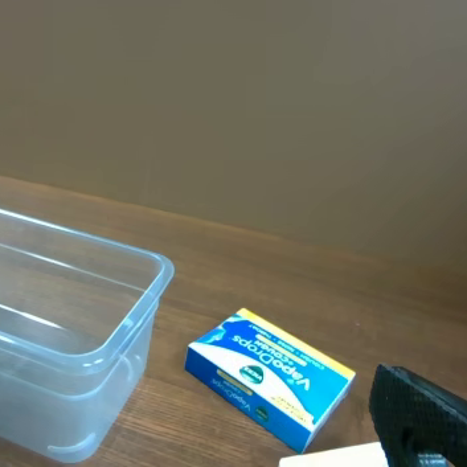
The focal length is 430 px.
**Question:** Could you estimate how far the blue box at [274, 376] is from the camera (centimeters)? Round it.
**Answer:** 33 cm.

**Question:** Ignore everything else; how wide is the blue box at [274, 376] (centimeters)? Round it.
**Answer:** 11 cm.

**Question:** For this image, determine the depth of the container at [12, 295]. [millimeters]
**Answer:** 397 mm.

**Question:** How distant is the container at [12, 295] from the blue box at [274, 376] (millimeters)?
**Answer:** 243 mm.

